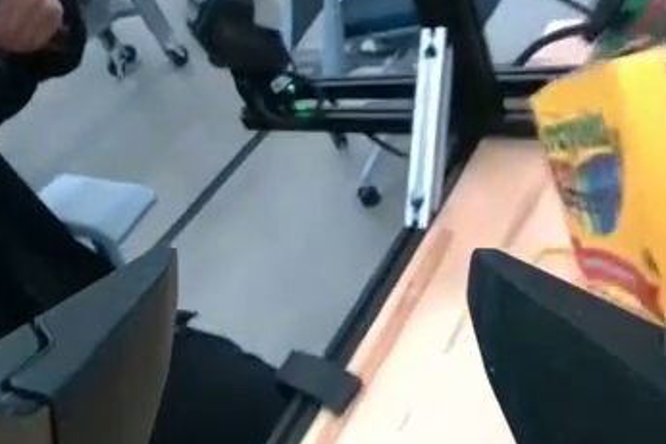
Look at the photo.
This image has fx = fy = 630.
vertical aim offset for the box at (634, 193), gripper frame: 1 centimeter up
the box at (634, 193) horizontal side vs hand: right
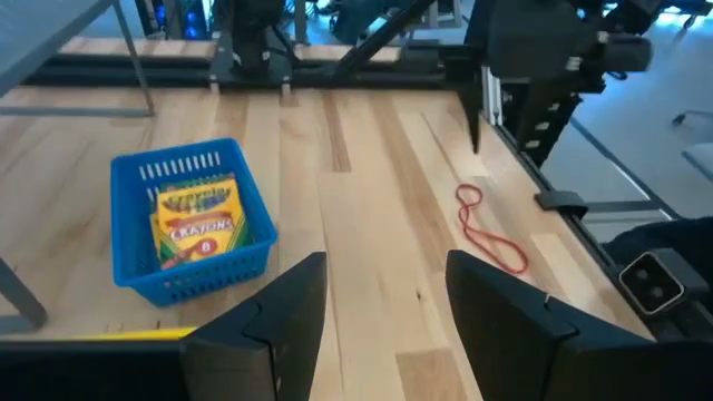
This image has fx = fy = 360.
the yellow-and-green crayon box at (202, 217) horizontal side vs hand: left
